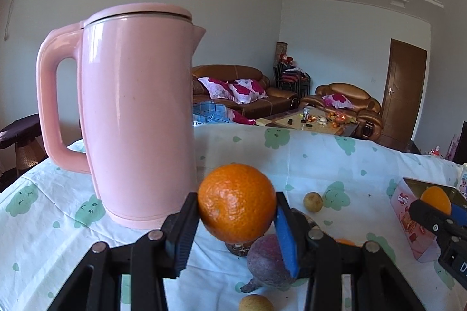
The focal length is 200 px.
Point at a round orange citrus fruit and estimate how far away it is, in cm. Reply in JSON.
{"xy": [237, 196], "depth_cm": 9.7}
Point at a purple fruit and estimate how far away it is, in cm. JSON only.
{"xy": [265, 265], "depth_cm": 13.0}
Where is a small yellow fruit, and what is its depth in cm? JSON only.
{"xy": [254, 308], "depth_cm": 11.1}
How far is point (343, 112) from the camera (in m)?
2.86
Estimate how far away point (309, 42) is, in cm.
379.5
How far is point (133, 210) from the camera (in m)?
0.19
